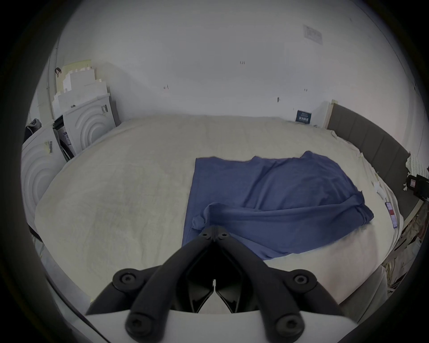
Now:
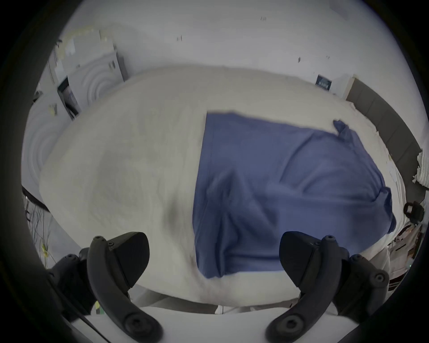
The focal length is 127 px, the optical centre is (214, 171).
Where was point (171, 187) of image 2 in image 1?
[152, 257]
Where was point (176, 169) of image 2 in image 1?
[155, 241]
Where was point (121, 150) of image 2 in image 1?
[110, 215]
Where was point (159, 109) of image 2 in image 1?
[142, 174]
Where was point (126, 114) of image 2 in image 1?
[113, 174]
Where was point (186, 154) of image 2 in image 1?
[163, 228]
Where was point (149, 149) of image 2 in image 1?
[133, 220]
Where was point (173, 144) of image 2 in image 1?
[153, 216]
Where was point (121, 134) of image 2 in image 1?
[110, 197]
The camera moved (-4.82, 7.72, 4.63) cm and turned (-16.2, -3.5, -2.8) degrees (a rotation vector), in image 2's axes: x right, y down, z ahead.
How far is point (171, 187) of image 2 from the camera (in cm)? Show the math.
In image 1: (152, 257)
Lens distortion: too large to triangulate
Depth by eye ≈ 19.5 cm
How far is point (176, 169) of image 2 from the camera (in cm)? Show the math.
In image 1: (155, 241)
Lens distortion: too large to triangulate
Depth by eye ≈ 21.4 cm
